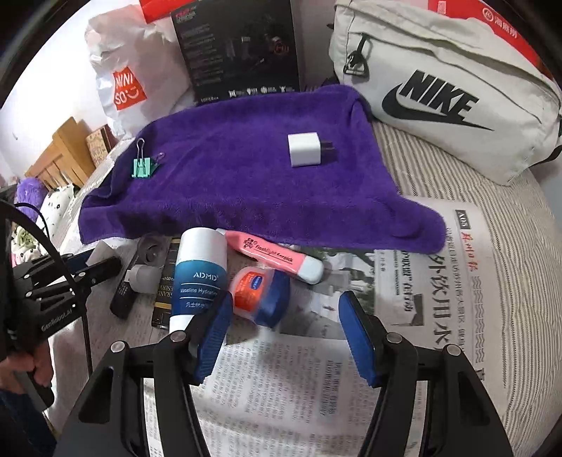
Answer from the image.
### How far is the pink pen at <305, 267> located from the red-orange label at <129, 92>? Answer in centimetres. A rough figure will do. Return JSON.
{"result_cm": 42}

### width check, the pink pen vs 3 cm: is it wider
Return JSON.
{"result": false}

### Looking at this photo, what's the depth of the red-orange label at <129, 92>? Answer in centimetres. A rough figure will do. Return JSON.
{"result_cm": 25}

